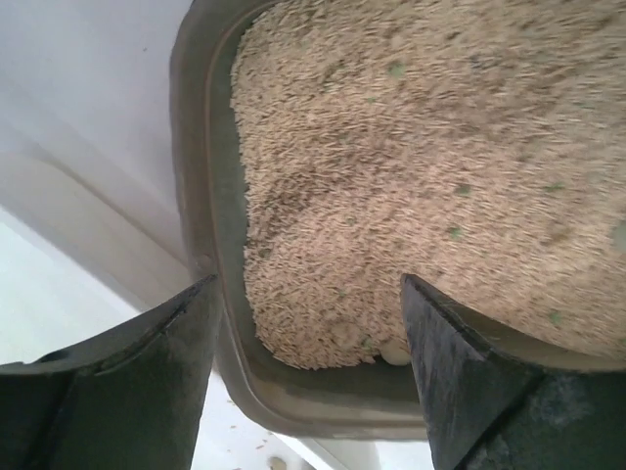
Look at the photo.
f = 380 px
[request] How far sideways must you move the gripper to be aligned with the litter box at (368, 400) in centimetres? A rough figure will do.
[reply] Right by 3 cm
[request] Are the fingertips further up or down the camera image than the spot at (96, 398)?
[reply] Up
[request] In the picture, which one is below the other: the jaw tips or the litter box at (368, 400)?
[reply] The litter box at (368, 400)
